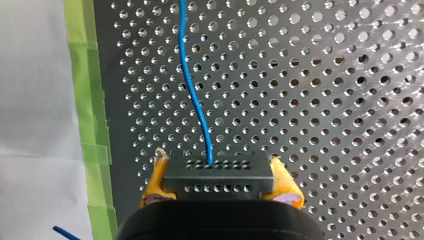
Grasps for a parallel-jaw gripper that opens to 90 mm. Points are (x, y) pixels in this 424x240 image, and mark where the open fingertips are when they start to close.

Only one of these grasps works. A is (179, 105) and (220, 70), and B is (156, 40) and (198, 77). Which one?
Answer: A

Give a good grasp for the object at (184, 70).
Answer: [[141, 20], [210, 98]]

